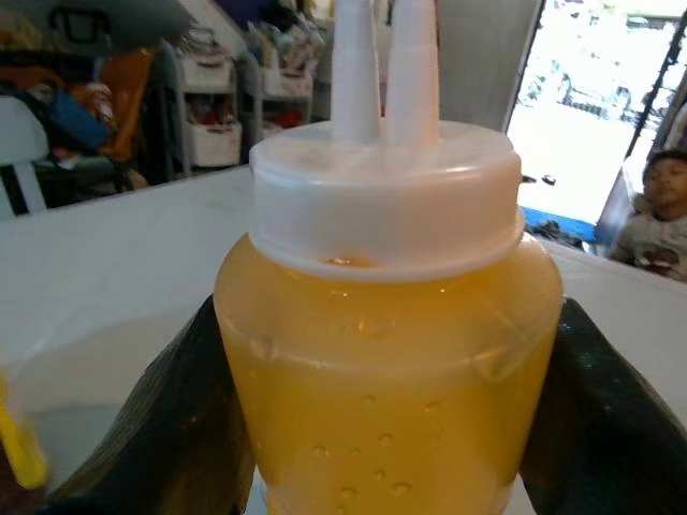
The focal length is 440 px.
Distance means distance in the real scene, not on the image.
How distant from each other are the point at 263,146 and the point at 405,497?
5.6cm

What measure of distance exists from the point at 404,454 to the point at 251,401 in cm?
2.3

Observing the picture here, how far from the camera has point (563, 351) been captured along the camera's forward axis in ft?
0.209

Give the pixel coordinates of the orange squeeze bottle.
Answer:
(391,354)

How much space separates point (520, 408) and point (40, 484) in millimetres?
203

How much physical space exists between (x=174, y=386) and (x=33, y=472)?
174 mm

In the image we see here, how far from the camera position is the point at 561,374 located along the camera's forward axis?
0.063 m

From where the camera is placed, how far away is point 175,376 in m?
0.060

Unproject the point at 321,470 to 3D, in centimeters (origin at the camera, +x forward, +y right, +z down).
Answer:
(6.3, -0.3, 3.2)

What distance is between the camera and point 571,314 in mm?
69

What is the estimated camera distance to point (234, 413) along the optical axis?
6.4 centimetres

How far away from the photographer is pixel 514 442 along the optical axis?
64 mm

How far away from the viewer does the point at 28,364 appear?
25.8 cm

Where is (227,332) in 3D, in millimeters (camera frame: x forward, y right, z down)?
(63, -17, 11)

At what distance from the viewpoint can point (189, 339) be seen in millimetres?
65
